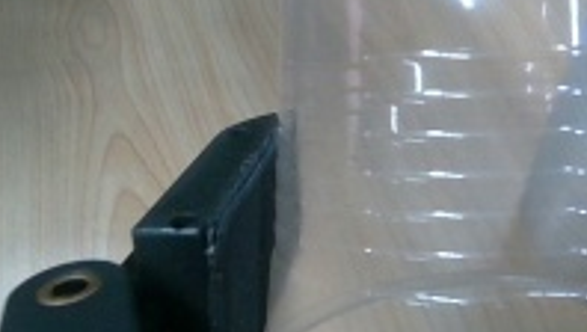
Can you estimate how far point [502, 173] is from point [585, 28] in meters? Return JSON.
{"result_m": 0.030}
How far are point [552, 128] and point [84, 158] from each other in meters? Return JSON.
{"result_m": 0.216}
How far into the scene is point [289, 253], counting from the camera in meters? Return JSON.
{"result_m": 0.100}
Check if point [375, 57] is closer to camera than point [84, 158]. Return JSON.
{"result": true}
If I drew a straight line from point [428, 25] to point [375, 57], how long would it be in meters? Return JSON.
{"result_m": 0.011}
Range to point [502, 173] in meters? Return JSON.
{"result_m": 0.099}
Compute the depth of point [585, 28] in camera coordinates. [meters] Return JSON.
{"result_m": 0.103}
